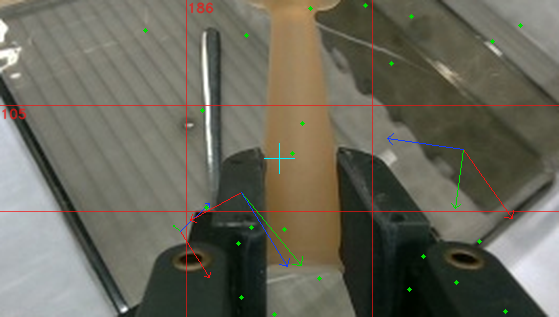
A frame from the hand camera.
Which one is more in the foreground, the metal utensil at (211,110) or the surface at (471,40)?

The surface at (471,40), it seems.

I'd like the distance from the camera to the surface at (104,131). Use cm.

Somewhere near 22.8 cm.

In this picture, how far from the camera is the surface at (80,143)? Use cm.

Somewhere near 22.1 cm.

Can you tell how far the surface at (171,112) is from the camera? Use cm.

The surface at (171,112) sits about 24.3 cm away.

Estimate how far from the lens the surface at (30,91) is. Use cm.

That's 23.1 cm.

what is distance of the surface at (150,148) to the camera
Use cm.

The camera is 22.8 cm from the surface at (150,148).

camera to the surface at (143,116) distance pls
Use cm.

Depth: 23.7 cm.

